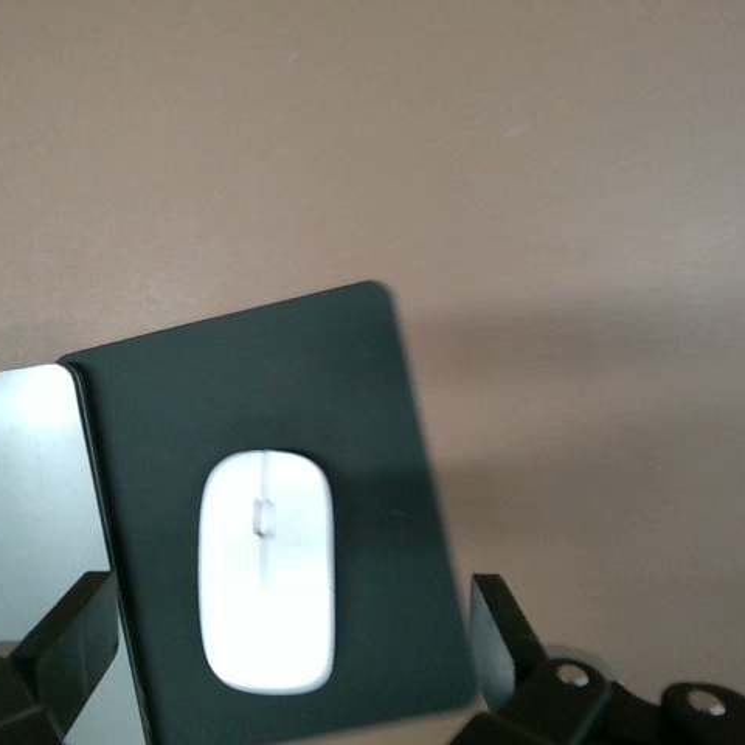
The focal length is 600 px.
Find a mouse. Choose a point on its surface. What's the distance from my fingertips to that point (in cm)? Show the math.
Where the fingertips would meet: pixel (293, 606), depth ≈ 16.4 cm
Mouse: pixel (266, 516), depth ≈ 26.7 cm
Forward = object depth - fingertip depth = 26.7 - 16.4 = 10.3 cm
Right of the fingertips ≈ -1.8 cm
Down from the fingertips ≈ -0.1 cm
Total distance = √(forward² + right² + down²) = √(10.3² + (-1.8)² + (-0.1)²) = 10.5 cm
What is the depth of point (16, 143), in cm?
27.7
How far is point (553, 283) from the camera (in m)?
0.272
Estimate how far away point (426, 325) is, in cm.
27.5
